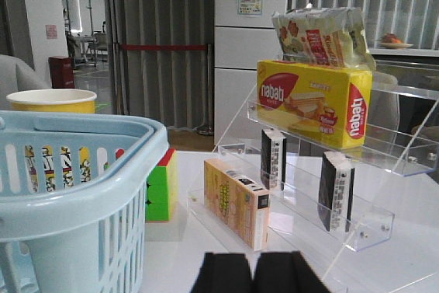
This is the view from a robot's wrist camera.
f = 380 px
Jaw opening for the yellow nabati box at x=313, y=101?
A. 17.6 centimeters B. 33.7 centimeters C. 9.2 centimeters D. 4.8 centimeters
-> C
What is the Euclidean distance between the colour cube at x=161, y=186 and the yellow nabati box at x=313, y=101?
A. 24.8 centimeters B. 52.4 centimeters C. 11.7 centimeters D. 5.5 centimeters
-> A
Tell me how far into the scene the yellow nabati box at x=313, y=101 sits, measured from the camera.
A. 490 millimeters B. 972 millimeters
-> A
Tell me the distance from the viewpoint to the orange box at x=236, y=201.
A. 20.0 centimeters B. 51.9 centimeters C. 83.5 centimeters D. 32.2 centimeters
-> B
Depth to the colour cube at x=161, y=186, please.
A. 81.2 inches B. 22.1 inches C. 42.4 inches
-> B
